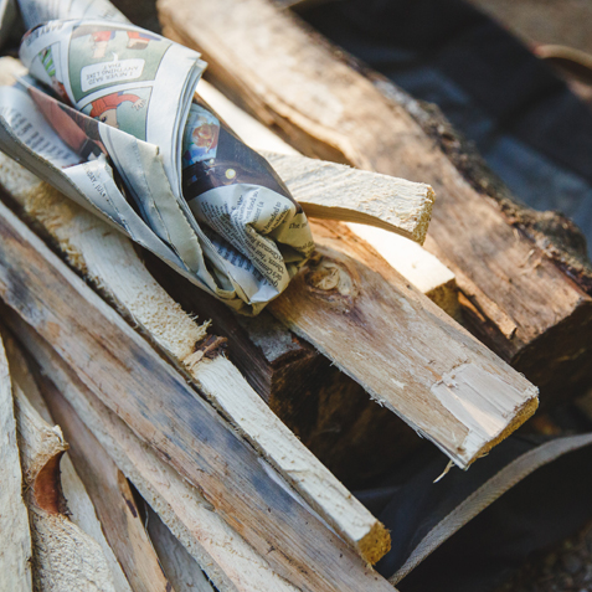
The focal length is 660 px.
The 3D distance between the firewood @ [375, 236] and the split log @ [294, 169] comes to 0.065 m.
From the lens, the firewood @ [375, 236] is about 0.418 m away.
